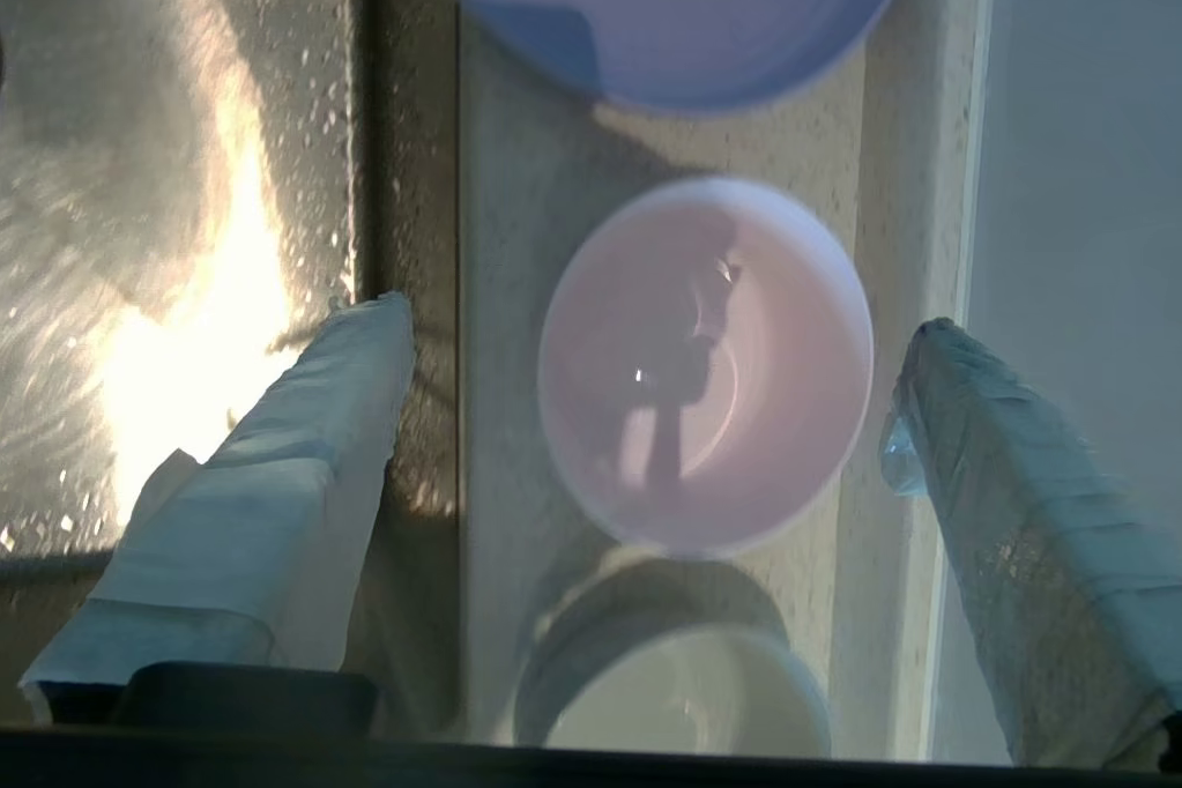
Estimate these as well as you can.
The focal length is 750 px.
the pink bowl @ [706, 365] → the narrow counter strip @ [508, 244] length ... 91 mm
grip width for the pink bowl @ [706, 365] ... 120 mm
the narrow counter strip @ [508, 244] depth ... 265 mm
